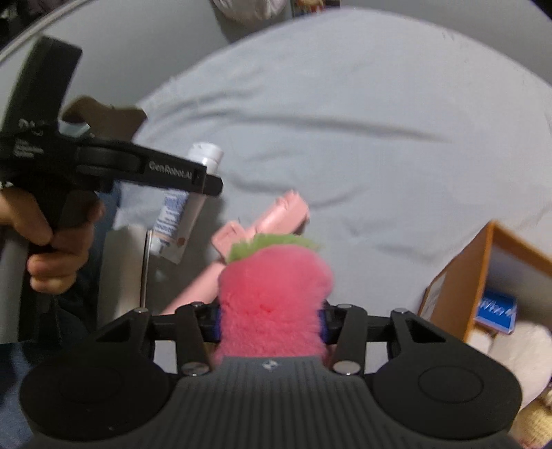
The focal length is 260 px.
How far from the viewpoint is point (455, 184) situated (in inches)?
11.87

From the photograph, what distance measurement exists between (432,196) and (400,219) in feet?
0.22

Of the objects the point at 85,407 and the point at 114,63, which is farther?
the point at 114,63

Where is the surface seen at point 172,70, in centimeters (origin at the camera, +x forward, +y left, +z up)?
(132.7, 65.4, 101.7)

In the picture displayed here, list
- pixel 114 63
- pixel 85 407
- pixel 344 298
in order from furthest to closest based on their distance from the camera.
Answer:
1. pixel 114 63
2. pixel 344 298
3. pixel 85 407

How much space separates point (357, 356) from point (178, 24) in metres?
1.80

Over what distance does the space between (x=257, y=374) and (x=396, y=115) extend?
45.6 centimetres

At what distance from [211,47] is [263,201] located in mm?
1697

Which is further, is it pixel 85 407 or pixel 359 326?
pixel 359 326

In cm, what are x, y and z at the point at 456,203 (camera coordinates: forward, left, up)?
(28.7, -24.2, 3.8)

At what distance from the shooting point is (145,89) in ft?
4.14

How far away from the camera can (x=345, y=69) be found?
480 millimetres

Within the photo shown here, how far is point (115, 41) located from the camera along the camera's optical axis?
92.4cm

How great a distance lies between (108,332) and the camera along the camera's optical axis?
6.9 cm

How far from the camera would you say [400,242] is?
0.27m

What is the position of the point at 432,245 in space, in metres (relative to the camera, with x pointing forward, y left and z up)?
(0.263, -0.181, -0.016)

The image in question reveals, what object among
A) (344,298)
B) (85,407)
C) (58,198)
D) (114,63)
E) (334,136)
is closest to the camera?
(85,407)

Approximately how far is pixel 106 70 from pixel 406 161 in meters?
1.51

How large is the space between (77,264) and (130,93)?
58.50 inches

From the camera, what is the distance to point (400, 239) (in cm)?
27.4

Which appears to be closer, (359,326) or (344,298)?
(359,326)

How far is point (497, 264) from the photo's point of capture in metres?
0.17

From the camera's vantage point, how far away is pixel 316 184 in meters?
0.33
